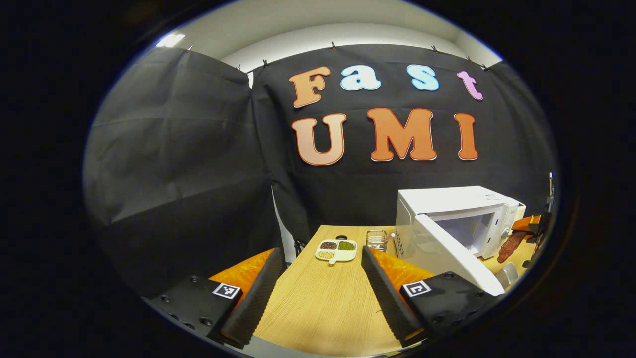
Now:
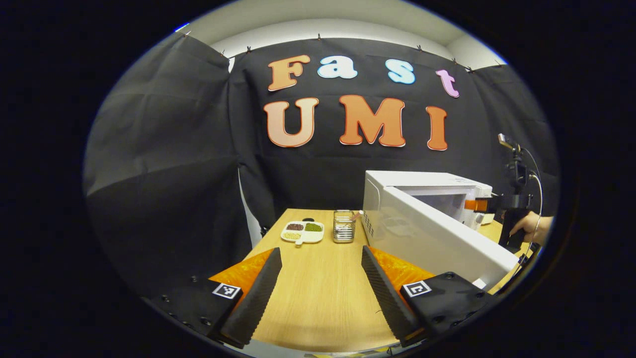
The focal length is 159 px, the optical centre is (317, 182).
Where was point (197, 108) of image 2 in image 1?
[223, 130]
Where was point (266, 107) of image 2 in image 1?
[294, 125]
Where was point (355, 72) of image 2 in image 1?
[378, 83]
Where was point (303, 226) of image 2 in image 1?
[336, 245]
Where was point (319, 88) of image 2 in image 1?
[344, 102]
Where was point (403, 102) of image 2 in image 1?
[431, 111]
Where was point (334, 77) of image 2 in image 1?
[358, 89]
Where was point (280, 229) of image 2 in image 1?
[314, 247]
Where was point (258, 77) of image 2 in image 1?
[281, 92]
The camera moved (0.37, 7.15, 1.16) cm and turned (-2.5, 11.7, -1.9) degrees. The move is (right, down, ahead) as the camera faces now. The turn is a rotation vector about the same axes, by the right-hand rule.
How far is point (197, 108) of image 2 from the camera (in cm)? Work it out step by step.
In image 1: (223, 130)
Lens distortion: too large to triangulate
Depth by eye ≈ 57.8 cm
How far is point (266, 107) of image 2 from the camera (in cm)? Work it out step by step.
In image 1: (294, 125)
Lens distortion: too large to triangulate
Depth by eye ≈ 84.7 cm
